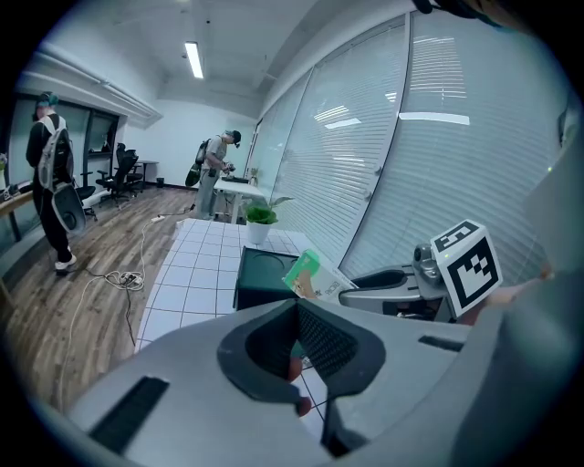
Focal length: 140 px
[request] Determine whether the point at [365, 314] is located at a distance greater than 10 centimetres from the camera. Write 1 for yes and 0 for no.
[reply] 0
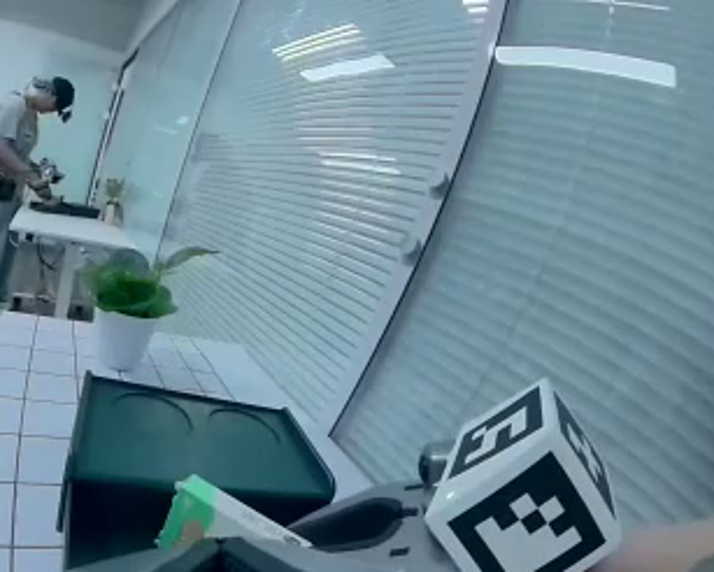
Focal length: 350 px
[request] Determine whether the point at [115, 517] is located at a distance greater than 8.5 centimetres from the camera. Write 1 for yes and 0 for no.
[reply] 1
